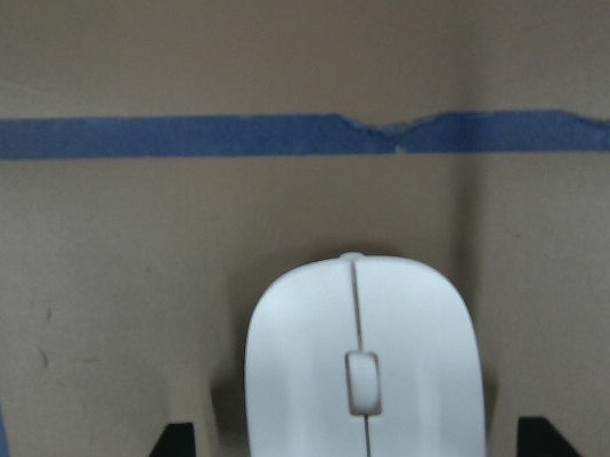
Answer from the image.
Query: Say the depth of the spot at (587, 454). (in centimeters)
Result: 15 centimeters
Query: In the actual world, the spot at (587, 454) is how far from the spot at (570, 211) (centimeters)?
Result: 7 centimeters
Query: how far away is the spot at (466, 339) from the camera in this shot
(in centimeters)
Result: 12 centimeters
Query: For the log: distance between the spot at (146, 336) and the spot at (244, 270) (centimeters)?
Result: 3 centimeters
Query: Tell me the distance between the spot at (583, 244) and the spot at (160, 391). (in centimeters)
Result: 12 centimeters
